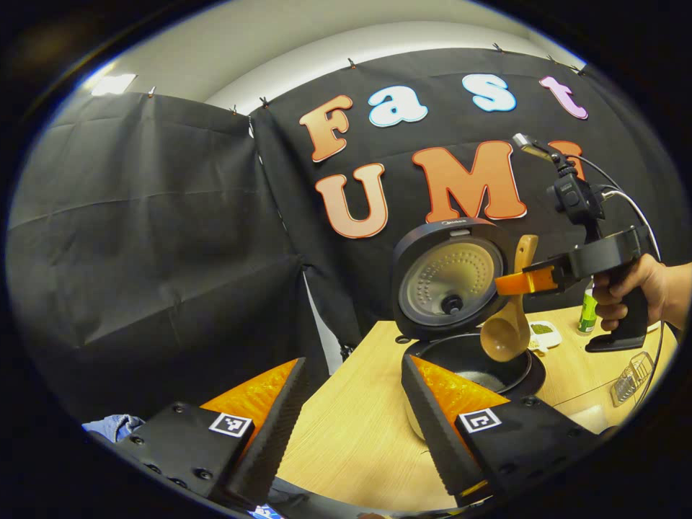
So how far away from us is the surface at (401, 339) in this picture? Round it. Spell it out.
Twenty-nine inches
Where along the depth axis is the surface at (175, 293), counting from the camera? Round it. Spell it out.
Twenty-two inches
Say the depth of the surface at (308, 125). Round it. Spell it out.
Thirty-six inches
What is the distance between the camera and the surface at (297, 228)? Round it. Spell it out.
Forty-three inches
In this photo, does the surface at (348, 437) lie less than 5 inches from the point the shot was taken from?
No
